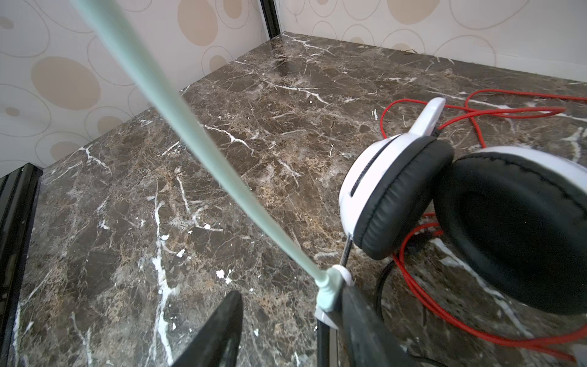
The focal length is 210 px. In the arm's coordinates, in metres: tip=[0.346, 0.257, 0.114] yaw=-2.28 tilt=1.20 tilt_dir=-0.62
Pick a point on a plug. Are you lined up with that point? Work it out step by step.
Plug: at (329, 292)
Spot straight below the gripper: (316, 332)
Offset right in the image: about 0.016 m
Offset up in the image: about 0.012 m
Image right, in the arm's axes = (cos(yaw), sin(yaw)) = (cos(-2.28), sin(-2.28)) = (-0.651, -0.759)
Image up, in the arm's axes = (-sin(yaw), cos(yaw)) = (0.759, -0.651)
Move = offset right * image right + offset up * image up = 0.016 * (-0.651, -0.759) + 0.012 * (0.759, -0.651) = (-0.001, -0.020) m
Goal = tip + move = (0.346, 0.257) + (-0.001, -0.020) = (0.345, 0.237) m
Length of the move = sqrt((-0.001)^2 + (-0.020)^2) = 0.02002 m
Lined up (within 0.02 m)? 0.02002 >= 0.02, so no
